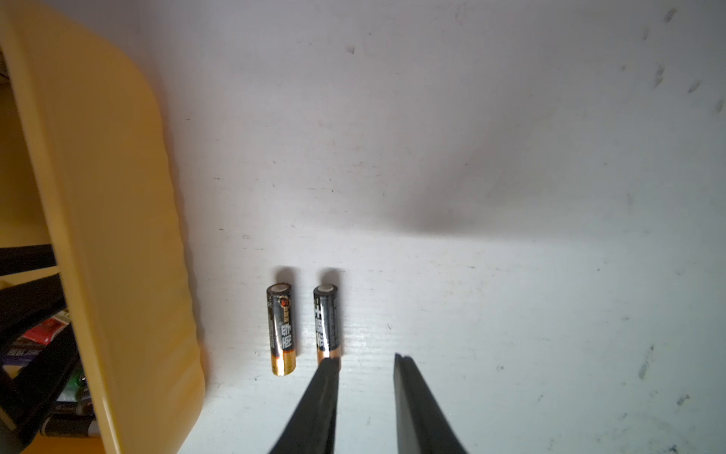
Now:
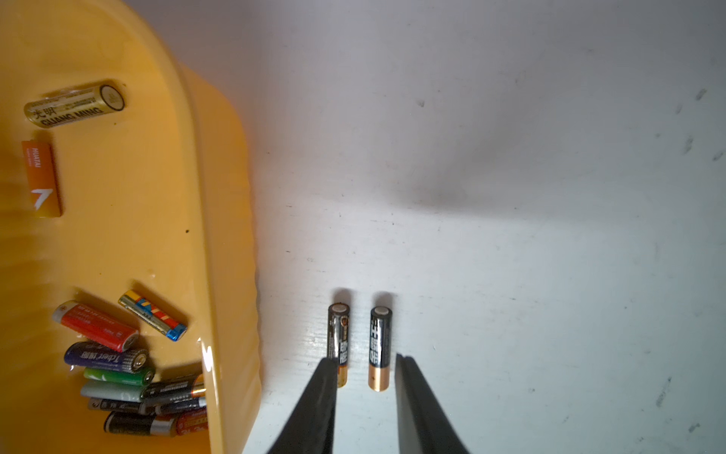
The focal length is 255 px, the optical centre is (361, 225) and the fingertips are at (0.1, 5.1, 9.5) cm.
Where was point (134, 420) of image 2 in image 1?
[71, 422]
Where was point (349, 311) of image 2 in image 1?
[291, 291]
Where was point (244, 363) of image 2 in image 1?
[161, 360]
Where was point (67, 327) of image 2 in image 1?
out of view
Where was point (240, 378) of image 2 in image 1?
[152, 377]
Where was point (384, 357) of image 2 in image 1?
[331, 339]
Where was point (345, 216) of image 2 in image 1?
[279, 186]
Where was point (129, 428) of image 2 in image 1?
[65, 431]
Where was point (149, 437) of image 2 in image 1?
[85, 439]
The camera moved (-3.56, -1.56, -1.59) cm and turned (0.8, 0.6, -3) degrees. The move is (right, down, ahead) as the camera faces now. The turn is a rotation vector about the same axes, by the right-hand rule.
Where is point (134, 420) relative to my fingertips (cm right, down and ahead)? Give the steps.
In image 1: (71, 422)
Lens distortion: small
Without the rotation = (71, 422) rotated by (-0.8, -0.6, 3) degrees = (51, 414)
Parallax in x = 51 - 134 = -83 px
Pixels from centre = 51 - 361 = -310 px
Depth = (focal length · move right - pixels from centre · move ahead) / parallax = (255 · (-3.56) - (-310) · (-1.59)) / (-83) = (-907.8 - 492.9) / (-83) = -1400.7 / (-83) = 16.9 cm
Right of the camera ≈ -15.1 cm
Down from the camera ≈ 12.1 cm
Offset = (right, down, depth) - fingertips = (-15.1, 12.1, 16.9) - (0.1, 5.1, 9.5) = (-15.2, 7.0, 7.4) cm
Between the fingers? no
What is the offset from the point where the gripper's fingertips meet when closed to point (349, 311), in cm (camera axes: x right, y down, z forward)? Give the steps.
In image 1: (291, 291)
Lens distortion: small
Without the rotation = (291, 291) rotated by (-0.8, -0.6, 3) degrees = (284, 291)
Parallax in x = 284 - 349 = -65 px
Pixels from centre = 284 - 361 = -77 px
Depth = (focal length · move right - pixels from centre · move ahead) / parallax = (255 · (-3.56) - (-77) · (-1.59)) / (-65) = (-907.8 - 122.43) / (-65) = -1030.23 / (-65) = 15.8 cm
Right of the camera ≈ -0.8 cm
Down from the camera ≈ 4.9 cm
Offset = (right, down, depth) - fingertips = (-0.8, 4.9, 15.8) - (0.1, 5.1, 9.5) = (-0.9, -0.2, 6.3) cm
Between the fingers? no
